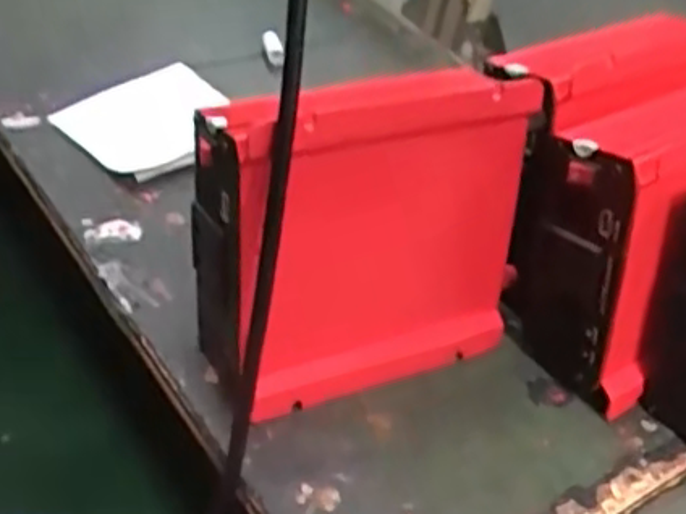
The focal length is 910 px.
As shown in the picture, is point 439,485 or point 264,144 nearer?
point 264,144

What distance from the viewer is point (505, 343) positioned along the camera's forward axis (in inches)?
21.88

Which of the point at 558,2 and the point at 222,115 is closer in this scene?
the point at 222,115

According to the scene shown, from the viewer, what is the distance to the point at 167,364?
0.50 metres

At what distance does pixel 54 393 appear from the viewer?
121.1cm

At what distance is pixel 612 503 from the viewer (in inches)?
19.14

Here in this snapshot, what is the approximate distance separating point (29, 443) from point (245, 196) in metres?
0.96

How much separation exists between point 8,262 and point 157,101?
0.63 meters

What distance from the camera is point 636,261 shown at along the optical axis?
0.48 metres

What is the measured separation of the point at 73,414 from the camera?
1.21 metres

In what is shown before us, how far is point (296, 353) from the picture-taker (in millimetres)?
479

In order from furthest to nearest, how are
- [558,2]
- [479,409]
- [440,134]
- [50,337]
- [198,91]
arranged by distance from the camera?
[50,337] > [558,2] > [198,91] > [479,409] > [440,134]

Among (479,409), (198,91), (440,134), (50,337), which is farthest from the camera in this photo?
(50,337)

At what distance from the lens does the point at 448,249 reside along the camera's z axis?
20.16 inches

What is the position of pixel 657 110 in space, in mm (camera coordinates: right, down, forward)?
(175, -81, 511)

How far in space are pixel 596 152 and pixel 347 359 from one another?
17.1cm

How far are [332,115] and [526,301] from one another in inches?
8.20

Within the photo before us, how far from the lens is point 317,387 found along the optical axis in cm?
49.7

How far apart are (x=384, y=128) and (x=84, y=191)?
24.9cm

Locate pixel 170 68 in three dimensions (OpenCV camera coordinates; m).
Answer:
(-0.123, -0.134, 0.648)

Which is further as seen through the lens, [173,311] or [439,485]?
[173,311]

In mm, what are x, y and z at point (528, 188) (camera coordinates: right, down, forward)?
(104, -39, 516)

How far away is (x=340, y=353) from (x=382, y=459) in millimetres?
61
